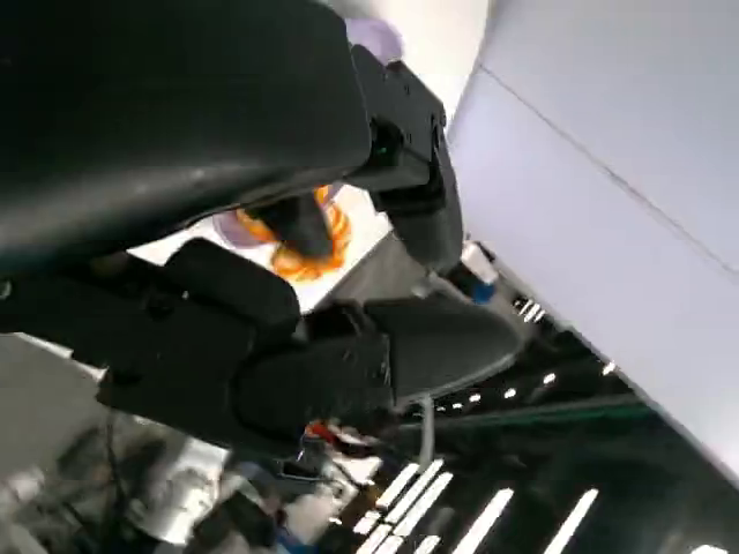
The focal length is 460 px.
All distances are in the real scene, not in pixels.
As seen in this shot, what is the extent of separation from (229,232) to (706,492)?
9.598 ft

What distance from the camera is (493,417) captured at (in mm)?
3465

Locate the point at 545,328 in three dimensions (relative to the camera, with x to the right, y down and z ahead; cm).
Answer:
(135.2, 39.6, 362.0)

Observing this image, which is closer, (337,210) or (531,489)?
(337,210)

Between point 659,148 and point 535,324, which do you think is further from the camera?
point 535,324

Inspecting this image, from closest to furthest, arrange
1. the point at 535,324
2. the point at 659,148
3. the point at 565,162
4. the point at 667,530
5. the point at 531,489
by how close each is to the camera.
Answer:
the point at 659,148 < the point at 565,162 < the point at 667,530 < the point at 531,489 < the point at 535,324

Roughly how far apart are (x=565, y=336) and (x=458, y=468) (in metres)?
1.303

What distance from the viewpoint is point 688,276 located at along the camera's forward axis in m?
0.594

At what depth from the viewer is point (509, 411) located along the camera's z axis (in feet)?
11.319

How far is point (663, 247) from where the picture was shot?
0.593m

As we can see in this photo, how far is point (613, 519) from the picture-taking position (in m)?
2.553

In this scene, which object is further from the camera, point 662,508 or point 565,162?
point 662,508

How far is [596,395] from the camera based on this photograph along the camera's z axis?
10.364 feet

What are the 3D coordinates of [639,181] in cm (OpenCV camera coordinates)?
(32.2, -11.9, 55.2)

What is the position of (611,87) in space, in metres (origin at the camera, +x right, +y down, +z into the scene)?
(0.259, -0.212, 0.495)

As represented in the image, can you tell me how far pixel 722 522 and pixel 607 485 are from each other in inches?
22.45

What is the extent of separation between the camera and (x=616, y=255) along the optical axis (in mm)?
665

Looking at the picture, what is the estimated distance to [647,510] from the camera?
2461 mm

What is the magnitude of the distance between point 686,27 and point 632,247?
11.87 inches

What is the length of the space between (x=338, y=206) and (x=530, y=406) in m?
3.214

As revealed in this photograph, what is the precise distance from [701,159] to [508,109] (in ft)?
0.800

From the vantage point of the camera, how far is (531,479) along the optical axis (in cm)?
304.5

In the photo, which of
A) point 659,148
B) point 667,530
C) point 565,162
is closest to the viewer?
point 659,148
